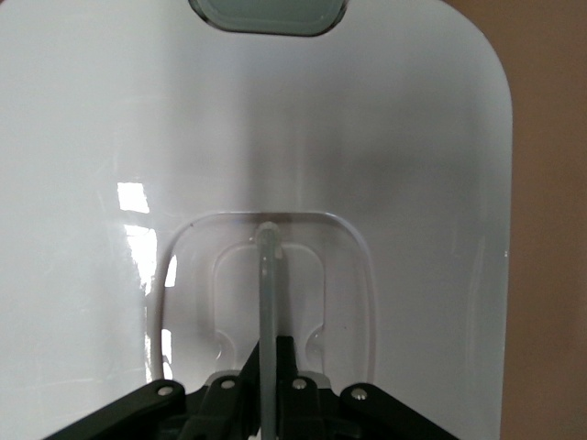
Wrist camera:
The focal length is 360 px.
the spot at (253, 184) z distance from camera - 182 mm
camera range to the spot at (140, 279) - 176 mm
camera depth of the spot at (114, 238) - 171 mm
